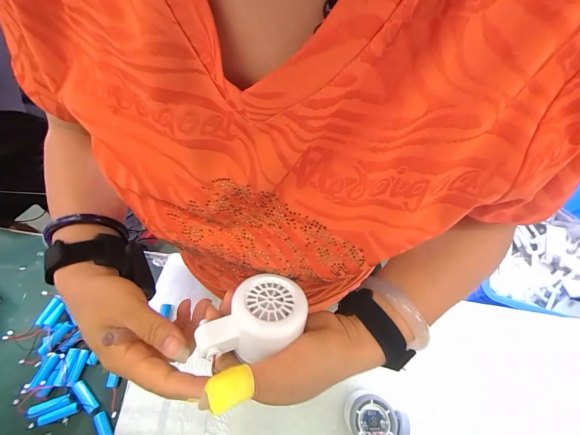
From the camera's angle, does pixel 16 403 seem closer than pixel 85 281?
No

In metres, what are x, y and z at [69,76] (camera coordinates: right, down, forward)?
(-0.148, -0.095, 0.179)

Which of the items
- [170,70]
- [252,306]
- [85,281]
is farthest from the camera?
[85,281]

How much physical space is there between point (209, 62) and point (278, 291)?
6.36 inches

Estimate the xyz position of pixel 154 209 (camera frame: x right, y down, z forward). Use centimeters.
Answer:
(-10.7, -0.6, 21.2)

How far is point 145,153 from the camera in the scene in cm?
18.5

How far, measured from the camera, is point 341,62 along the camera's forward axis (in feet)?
0.401

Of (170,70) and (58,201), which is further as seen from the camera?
(58,201)

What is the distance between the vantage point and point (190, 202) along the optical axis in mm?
195

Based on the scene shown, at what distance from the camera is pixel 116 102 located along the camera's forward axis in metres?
0.176

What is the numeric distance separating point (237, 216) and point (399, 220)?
0.113 metres

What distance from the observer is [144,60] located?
0.483ft

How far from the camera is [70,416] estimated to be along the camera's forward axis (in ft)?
1.258

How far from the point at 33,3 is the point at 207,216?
15.9 centimetres

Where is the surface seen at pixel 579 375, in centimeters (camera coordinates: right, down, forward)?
(45.3, 24.7, 44.1)

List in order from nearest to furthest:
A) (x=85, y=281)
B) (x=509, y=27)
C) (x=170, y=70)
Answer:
(x=509, y=27) < (x=170, y=70) < (x=85, y=281)

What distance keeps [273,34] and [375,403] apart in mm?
422

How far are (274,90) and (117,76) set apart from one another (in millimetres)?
110

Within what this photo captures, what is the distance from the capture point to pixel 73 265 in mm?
233

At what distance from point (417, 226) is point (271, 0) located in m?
0.149

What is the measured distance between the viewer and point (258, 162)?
0.172 metres

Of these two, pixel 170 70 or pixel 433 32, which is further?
pixel 170 70

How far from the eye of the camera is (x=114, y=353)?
20.1 centimetres
